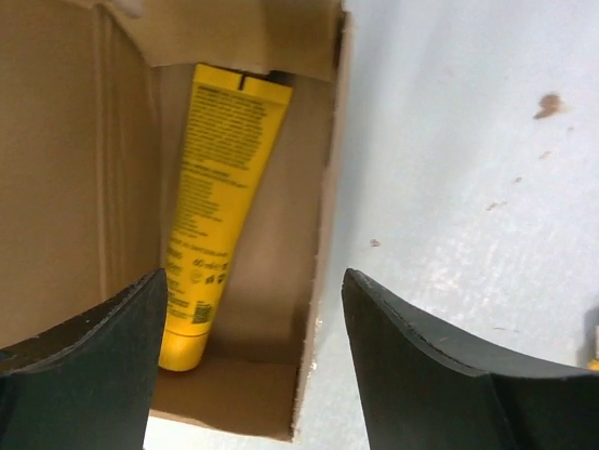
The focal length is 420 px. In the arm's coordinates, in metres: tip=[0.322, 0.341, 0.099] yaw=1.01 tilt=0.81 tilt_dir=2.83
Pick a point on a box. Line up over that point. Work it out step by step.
Box: pixel (50, 75)
Spot straight below the gripper: (287, 243)
Gap right in the image: about -0.074 m
Gap up in the image: about 0.073 m
Image right, in the arm's axes = (cos(yaw), sin(yaw)) = (cos(1.01), sin(1.01)) = (0.532, 0.847)
Image up, in the arm's axes = (-sin(yaw), cos(yaw)) = (-0.847, 0.532)
Move = gap right * image right + gap up * image up = -0.074 * (0.532, 0.847) + 0.073 * (-0.847, 0.532) = (-0.101, -0.024) m
Target = tip + move = (0.322, 0.341) + (-0.101, -0.024) = (0.221, 0.317) m
Length of the move = sqrt((-0.101)^2 + (-0.024)^2) = 0.104 m
Already lined up (within 0.02 m)? 0.104 >= 0.02, so no
